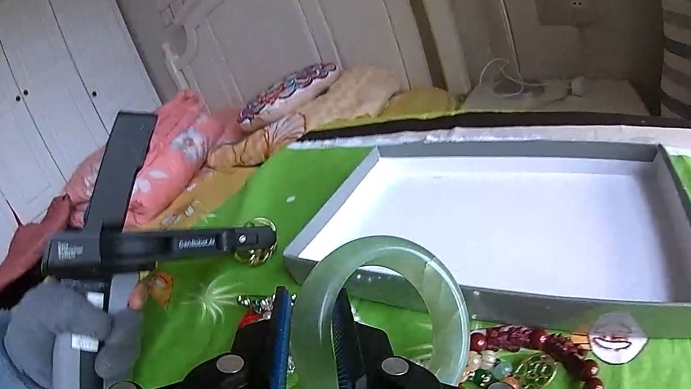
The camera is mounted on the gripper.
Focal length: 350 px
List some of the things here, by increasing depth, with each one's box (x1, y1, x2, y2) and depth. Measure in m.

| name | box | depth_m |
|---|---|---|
| patterned pillow | [238, 63, 340, 132] | 0.955 |
| pink floral blanket | [63, 91, 243, 228] | 1.143 |

